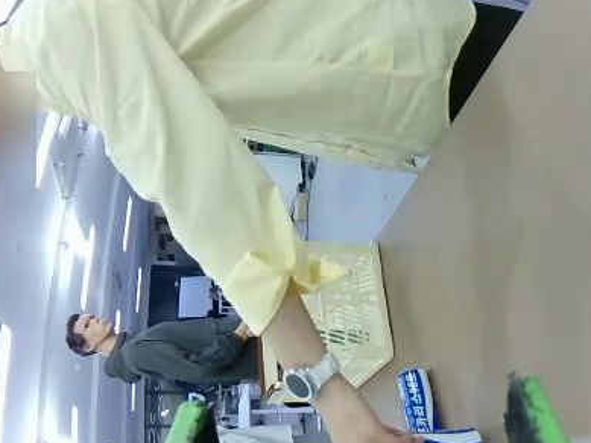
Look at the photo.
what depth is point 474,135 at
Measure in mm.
Maybe 767 mm.
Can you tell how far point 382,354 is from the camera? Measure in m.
About 0.925 m.
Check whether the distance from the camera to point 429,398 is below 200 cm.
Yep.
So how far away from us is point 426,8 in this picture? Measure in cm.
About 76.2 cm from the camera.
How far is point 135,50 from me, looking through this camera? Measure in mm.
Approximately 630 mm.
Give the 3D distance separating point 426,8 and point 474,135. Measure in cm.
~20.4 cm
